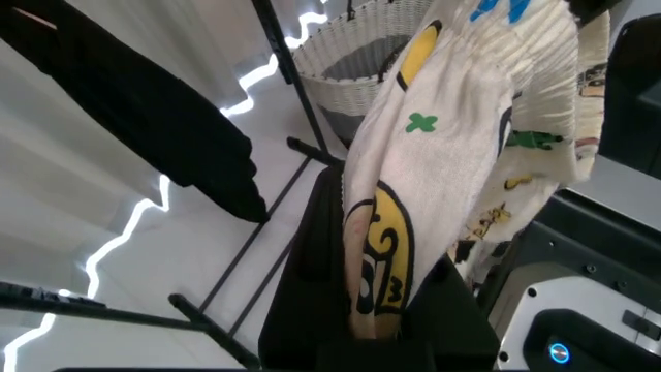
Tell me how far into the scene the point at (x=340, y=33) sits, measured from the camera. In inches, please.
40.6 in

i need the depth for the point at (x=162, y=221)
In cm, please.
134.1 cm

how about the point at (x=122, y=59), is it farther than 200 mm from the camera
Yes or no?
yes

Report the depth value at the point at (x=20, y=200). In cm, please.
102.0 cm

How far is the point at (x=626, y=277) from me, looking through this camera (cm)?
30.1 cm

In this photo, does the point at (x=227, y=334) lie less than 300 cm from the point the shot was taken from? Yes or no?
yes

